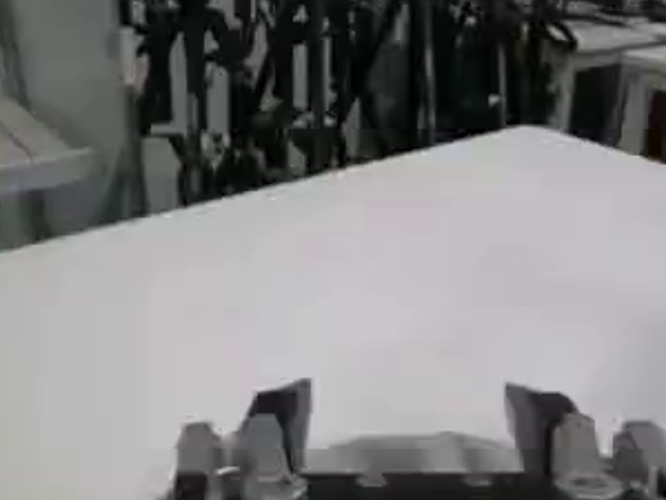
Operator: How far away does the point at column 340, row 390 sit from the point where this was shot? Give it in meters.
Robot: 0.443 meters
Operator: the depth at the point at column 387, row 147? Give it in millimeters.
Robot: 1609 millimeters
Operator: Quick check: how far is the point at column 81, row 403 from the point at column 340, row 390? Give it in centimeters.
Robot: 14.9 centimeters
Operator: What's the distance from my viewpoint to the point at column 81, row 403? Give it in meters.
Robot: 0.426 meters
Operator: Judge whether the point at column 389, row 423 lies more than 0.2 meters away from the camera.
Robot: yes
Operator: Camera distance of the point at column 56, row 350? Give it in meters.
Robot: 0.473 meters
